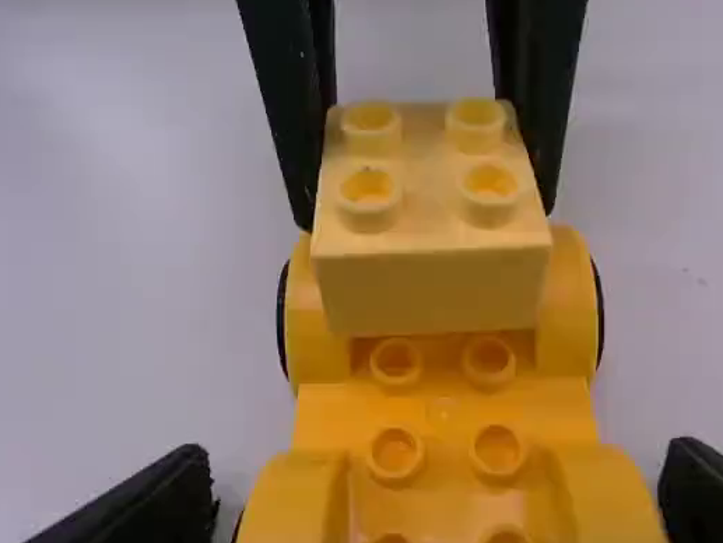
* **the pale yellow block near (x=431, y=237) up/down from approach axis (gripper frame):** up: 4.4 centimeters
